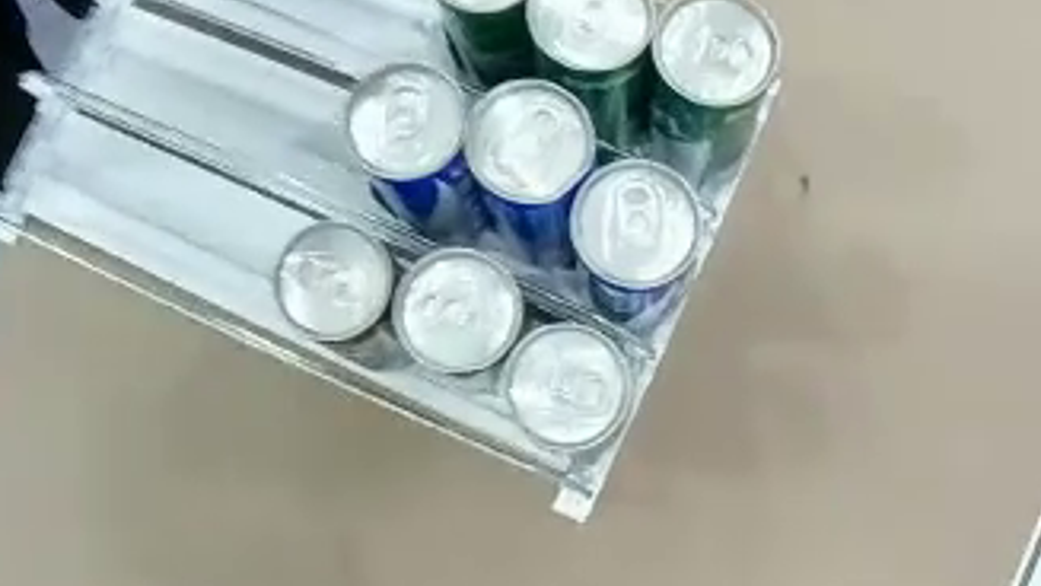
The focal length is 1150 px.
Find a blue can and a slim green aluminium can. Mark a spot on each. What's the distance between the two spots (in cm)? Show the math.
Blue can: at (533, 144), depth ~ 45.1 cm
Slim green aluminium can: at (587, 7), depth ~ 45.4 cm
Gap in the image plane ~ 6.4 cm
Depth gap = 45.4 - 45.1 = 0.3 cm
Total distance = sqrt(gap in the image plane**2 + depth gap**2) = sqrt(6.4**2 + 0.3**2) = 6.4 cm
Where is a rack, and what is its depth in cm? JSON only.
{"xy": [186, 144], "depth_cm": 61.9}
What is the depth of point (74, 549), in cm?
61.3
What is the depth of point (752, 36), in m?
0.443
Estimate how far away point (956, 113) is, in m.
0.566
